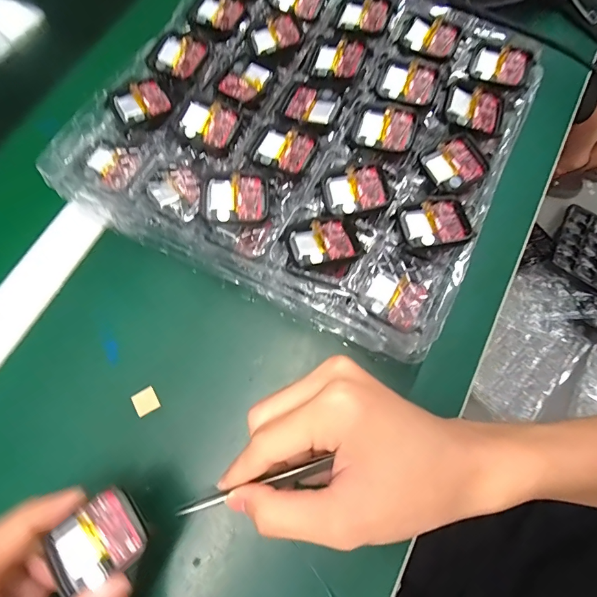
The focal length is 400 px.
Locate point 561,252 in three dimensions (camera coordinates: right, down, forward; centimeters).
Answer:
(67.2, -11.7, 101.1)

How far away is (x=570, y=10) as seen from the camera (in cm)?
37.6

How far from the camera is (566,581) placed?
38.9 centimetres

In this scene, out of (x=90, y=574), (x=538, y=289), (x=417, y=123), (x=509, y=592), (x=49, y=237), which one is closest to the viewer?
(x=90, y=574)

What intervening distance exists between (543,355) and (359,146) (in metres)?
0.891

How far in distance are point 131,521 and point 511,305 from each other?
98.2cm

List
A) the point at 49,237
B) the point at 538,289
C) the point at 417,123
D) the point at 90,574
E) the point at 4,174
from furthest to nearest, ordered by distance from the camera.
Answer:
the point at 538,289
the point at 4,174
the point at 49,237
the point at 417,123
the point at 90,574

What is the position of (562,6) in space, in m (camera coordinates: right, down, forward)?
(0.251, -0.278, 0.376)

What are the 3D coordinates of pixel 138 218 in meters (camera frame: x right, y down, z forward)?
(-0.114, -0.057, 0.282)

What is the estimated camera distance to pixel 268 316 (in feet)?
0.959

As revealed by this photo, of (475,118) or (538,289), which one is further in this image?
(538,289)

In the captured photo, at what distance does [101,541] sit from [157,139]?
0.823 ft

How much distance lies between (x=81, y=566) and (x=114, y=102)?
28.8 centimetres

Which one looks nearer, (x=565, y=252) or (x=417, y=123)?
(x=417, y=123)

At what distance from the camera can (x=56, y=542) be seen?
193 mm

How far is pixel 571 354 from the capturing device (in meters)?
0.937

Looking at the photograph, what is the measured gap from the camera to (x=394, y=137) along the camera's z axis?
0.275m

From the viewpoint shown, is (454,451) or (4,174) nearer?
(454,451)

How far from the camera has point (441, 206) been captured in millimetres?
258

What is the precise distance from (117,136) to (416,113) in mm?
214

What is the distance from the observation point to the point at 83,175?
0.284 metres

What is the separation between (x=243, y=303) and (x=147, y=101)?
0.161 meters

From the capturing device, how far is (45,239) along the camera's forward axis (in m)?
0.310
